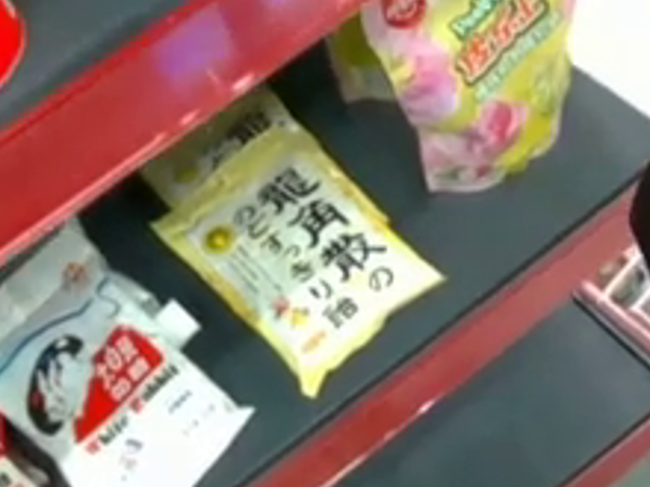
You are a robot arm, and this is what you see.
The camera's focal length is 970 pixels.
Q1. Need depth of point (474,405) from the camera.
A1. 43.1 inches

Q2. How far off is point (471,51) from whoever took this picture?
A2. 26.5 inches

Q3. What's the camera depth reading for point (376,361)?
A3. 28.1 inches

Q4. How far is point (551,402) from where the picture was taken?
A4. 42.7 inches

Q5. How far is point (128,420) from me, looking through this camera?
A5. 26.9 inches

